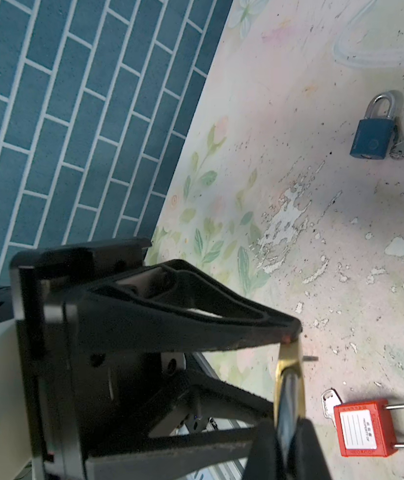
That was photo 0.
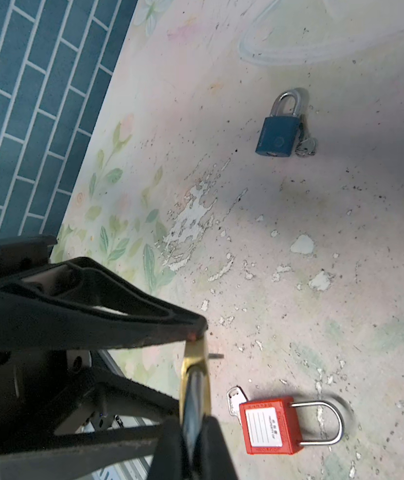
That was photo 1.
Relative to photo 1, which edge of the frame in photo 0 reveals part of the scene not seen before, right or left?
left

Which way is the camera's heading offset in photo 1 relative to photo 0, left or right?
right

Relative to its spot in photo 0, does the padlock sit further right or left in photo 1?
left

